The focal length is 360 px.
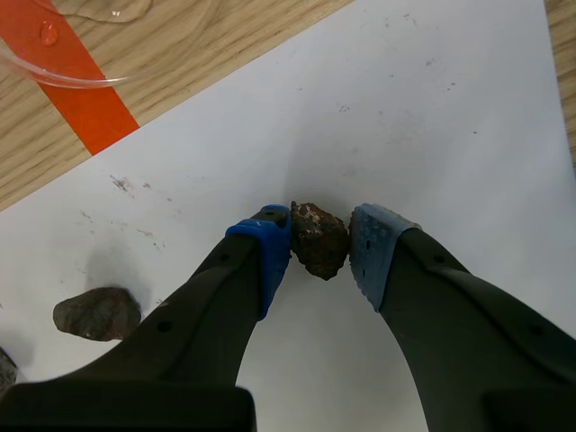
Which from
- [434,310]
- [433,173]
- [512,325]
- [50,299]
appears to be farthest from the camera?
[50,299]

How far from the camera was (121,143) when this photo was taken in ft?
0.373

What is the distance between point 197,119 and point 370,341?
0.108 m

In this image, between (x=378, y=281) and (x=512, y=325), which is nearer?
(x=512, y=325)

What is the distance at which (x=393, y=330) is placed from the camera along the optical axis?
0.118m

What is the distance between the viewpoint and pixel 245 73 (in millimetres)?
103

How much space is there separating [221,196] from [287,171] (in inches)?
0.95

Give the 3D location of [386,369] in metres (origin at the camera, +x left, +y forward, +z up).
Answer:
(-0.041, 0.152, -0.063)

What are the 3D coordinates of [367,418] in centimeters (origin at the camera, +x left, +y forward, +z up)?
(-3.6, 16.6, -9.3)

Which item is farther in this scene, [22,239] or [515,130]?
[22,239]

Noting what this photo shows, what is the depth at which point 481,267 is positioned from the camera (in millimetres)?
128

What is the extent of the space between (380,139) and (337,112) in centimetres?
1.6

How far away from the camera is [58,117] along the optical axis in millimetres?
111

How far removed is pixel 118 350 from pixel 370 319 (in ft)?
0.319

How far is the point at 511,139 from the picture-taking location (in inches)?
4.26

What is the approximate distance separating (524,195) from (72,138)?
0.149m

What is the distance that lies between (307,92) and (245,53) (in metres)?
0.021

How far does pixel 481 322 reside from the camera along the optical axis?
77 mm

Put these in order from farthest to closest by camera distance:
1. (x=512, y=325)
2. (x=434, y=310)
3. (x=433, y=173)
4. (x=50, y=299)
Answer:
(x=50, y=299) > (x=433, y=173) > (x=434, y=310) > (x=512, y=325)

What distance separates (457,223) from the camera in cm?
12.1

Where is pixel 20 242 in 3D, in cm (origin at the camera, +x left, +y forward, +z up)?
(10.2, 13.2, -0.8)

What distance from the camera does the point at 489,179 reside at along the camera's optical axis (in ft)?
0.374

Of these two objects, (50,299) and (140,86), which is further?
(50,299)
